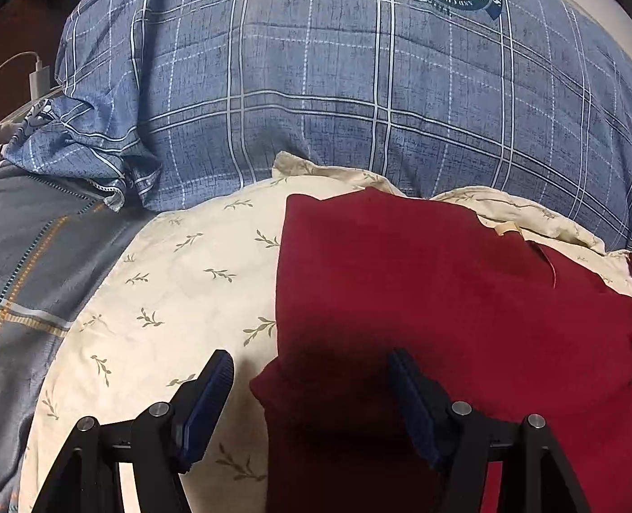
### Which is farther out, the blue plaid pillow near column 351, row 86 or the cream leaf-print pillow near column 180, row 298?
The blue plaid pillow.

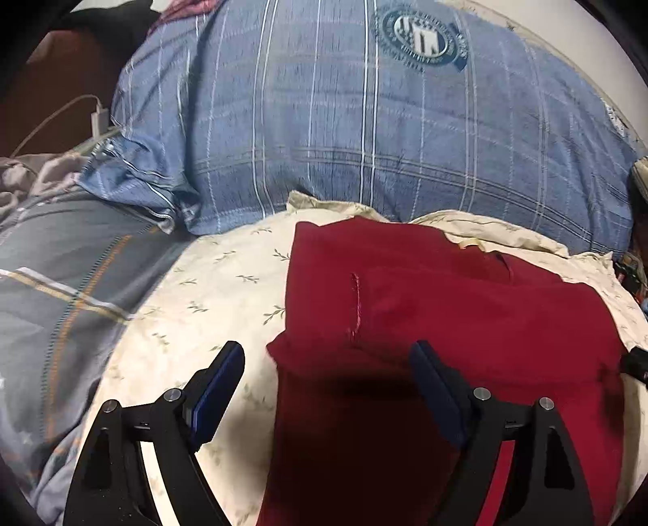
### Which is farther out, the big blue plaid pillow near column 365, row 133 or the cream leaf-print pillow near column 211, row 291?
The big blue plaid pillow.

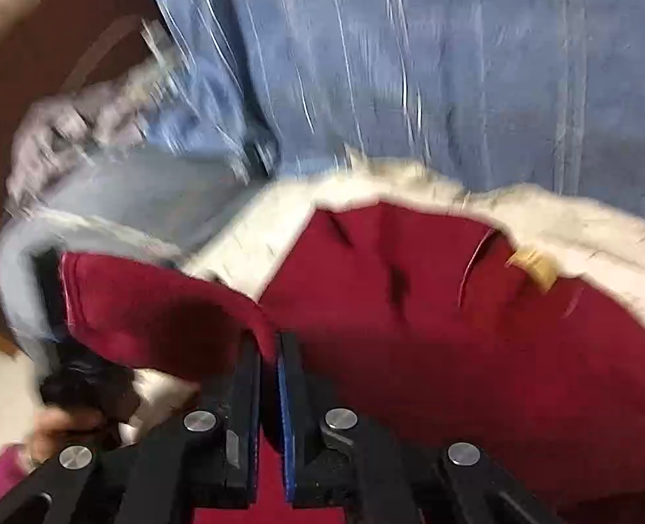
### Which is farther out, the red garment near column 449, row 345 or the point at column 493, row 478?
The red garment near column 449, row 345.

